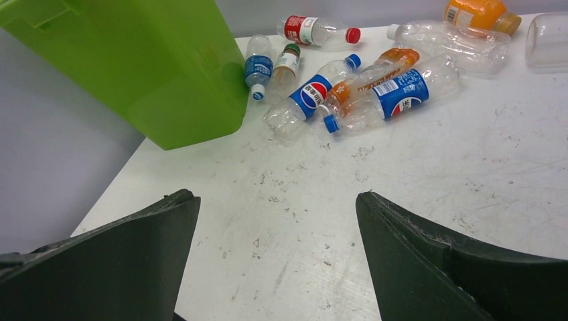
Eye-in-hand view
The bottle seen at x=322, y=33 — how wide is it in reality? Tell me briefly.
=> Probably around 0.062 m.
Q: distance between the blue cap seen at x=330, y=122 and the tall lime-green plastic bin seen at x=147, y=51? Tell me briefly.
=> Best guess: 0.326 m.
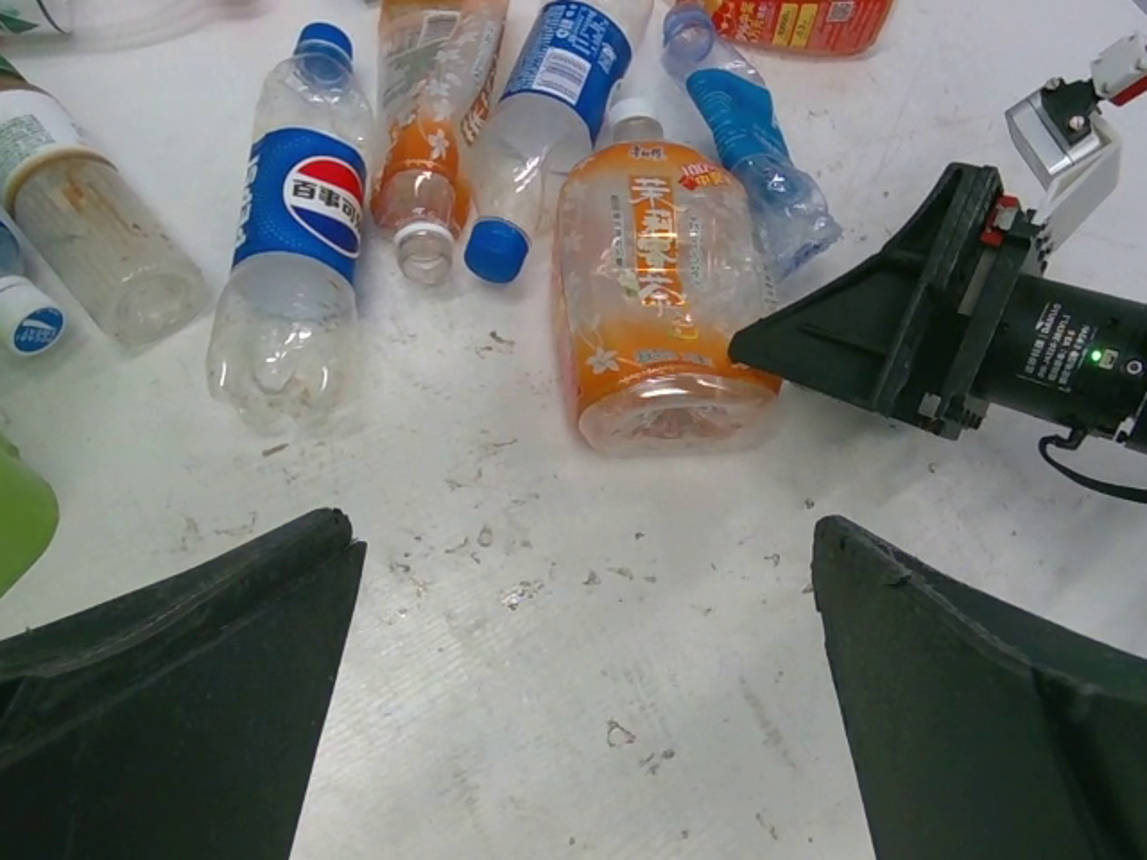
The orange juice bottle seen at x=660, y=278 — how wide is it in reality? Tell me briefly.
=> Probably around 0.104 m.
